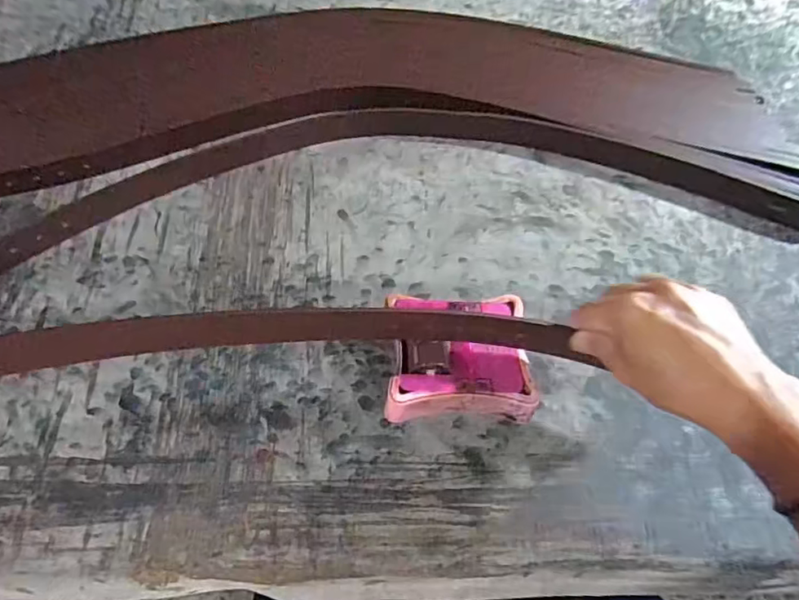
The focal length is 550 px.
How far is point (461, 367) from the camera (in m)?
0.444
